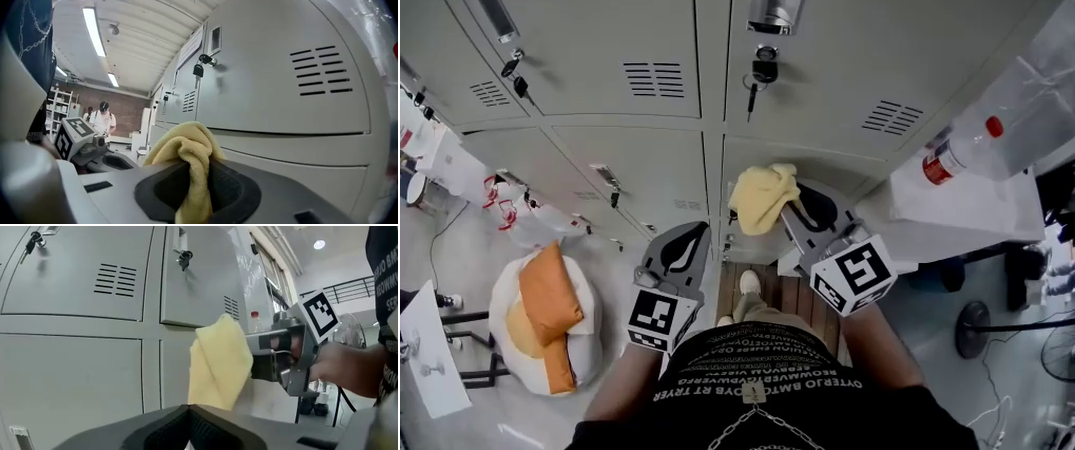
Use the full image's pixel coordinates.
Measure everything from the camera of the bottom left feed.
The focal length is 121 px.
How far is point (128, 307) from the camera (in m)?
0.191
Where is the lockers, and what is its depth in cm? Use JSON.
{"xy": [80, 293], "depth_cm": 15.0}
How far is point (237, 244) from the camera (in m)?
1.369
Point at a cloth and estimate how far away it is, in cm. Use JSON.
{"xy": [218, 362], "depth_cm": 15.7}
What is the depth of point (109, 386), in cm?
16.4
